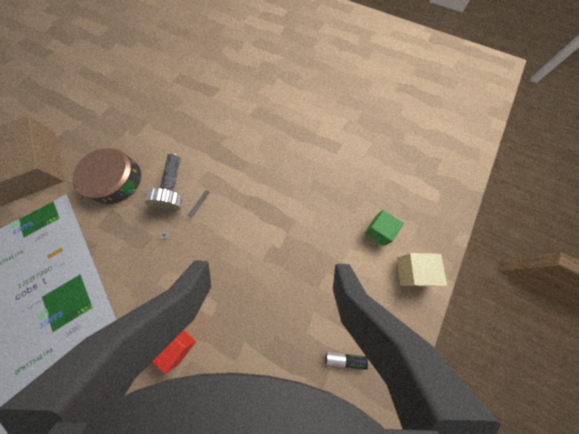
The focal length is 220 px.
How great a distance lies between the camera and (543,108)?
1.26m

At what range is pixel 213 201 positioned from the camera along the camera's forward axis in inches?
14.00

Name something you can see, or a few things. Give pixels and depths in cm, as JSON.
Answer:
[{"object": "block", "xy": [384, 228], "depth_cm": 30.4}, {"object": "can", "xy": [107, 176], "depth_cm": 33.2}, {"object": "battery", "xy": [346, 361], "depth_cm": 27.3}, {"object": "cube", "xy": [421, 269], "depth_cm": 28.1}, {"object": "bolt", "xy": [167, 183], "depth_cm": 33.2}]

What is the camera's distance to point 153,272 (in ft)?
1.06

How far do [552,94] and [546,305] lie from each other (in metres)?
1.21

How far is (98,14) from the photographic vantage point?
49.6cm

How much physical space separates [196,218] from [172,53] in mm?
365

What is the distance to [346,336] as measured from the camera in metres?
0.29

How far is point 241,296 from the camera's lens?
0.31 metres

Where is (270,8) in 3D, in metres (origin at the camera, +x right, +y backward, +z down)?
(-0.041, -0.497, -0.462)

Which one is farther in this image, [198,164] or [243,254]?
[198,164]

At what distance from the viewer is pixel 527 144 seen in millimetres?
1188

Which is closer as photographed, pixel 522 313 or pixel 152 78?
pixel 152 78

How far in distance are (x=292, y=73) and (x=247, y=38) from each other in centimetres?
13.7

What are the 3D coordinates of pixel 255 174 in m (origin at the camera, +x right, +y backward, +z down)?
(-0.056, -0.369, -0.069)

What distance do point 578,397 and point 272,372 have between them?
4.373ft

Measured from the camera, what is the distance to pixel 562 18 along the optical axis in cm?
148.4

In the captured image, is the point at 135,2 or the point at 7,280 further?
the point at 135,2
